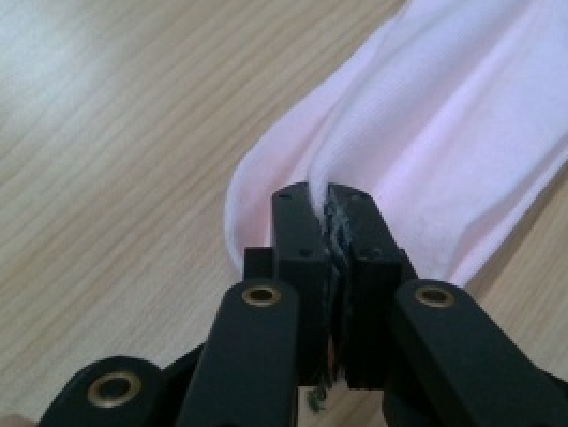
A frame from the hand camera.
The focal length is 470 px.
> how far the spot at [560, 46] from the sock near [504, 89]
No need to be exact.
27 mm
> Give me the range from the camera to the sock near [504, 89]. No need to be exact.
135 mm
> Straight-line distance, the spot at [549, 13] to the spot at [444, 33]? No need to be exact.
41 mm
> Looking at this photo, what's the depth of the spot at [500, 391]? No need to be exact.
53 mm
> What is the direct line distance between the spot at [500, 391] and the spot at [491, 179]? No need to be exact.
73 mm
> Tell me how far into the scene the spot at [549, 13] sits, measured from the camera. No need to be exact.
150 mm
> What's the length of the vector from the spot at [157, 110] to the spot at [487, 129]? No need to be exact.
101 mm
